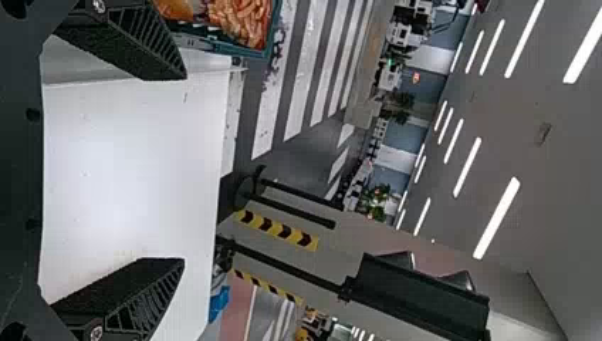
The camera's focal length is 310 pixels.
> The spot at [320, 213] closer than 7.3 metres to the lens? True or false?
True.
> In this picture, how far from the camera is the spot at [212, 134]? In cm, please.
Maybe 67.0 centimetres.
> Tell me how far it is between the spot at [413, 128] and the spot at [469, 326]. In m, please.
approx 14.209 metres
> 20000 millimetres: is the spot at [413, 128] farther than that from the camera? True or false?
False.
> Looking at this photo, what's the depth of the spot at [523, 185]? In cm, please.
Roughly 353.5 centimetres.
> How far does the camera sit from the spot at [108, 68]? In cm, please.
I'd say 39.2 centimetres.
